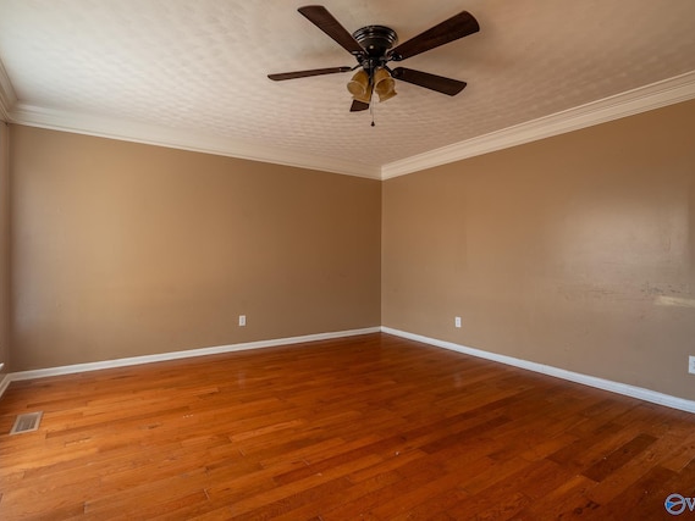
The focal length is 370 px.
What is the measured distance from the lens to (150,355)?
3804 millimetres

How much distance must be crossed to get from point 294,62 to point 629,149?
266 cm

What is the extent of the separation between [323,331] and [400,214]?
1.89m

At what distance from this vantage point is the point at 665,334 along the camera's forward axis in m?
2.78

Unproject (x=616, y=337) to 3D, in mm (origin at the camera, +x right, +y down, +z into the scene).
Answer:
(2193, 628, 3043)

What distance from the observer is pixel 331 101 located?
3.08m

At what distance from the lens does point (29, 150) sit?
10.8 ft

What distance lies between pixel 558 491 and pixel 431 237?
3221 millimetres

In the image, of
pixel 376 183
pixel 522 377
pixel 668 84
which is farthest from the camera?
pixel 376 183

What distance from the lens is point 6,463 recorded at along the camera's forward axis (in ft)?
6.41

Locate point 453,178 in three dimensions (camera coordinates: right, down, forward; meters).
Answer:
(1.24, -0.95, 4.36)

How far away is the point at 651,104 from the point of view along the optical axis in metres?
2.83

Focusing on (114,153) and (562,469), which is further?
(114,153)

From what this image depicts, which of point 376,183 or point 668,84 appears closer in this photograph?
point 668,84

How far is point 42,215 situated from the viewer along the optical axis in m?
3.33

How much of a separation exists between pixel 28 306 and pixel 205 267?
151 cm

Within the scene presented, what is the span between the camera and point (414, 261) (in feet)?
16.1

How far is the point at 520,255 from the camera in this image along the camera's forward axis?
3710mm

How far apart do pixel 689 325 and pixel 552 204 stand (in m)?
1.37

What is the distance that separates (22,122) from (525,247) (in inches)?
185

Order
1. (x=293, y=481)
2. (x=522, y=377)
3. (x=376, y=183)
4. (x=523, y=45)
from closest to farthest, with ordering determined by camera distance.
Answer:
(x=293, y=481)
(x=523, y=45)
(x=522, y=377)
(x=376, y=183)

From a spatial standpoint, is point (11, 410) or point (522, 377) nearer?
point (11, 410)

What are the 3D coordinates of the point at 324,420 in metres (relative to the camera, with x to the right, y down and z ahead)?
(-0.15, 1.06, 2.49)
